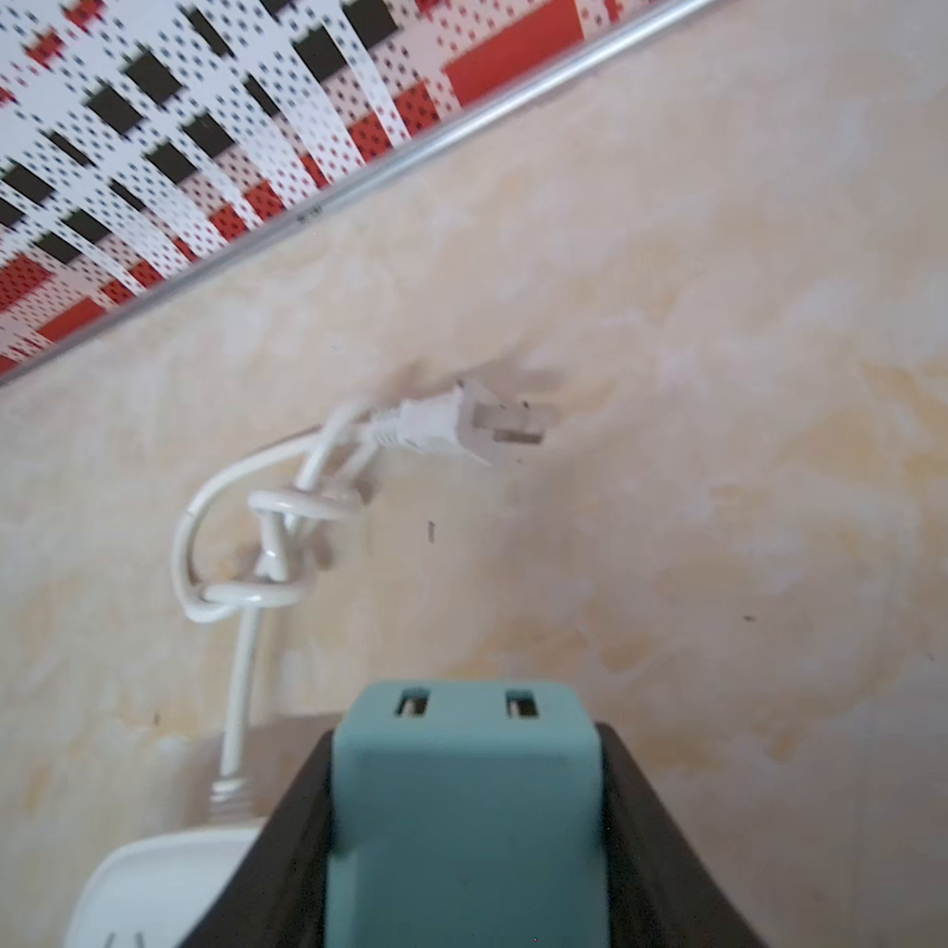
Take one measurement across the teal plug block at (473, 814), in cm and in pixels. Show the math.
True size ~ 3.8 cm
Edge pixels: (334, 814), (601, 814)
Size in pixels = 601 - 334 = 267 px
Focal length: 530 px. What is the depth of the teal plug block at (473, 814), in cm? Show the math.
Distance from the camera = focal length * true size / size in pixels = 530 * 3.8 / 267 = 7.5 cm
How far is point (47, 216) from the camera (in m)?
0.33
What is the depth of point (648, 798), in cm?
7.6
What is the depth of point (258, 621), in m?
0.17
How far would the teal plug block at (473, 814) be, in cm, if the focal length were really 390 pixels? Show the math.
Distance from the camera = focal length * true size / size in pixels = 390 * 3.8 / 267 = 5.6 cm
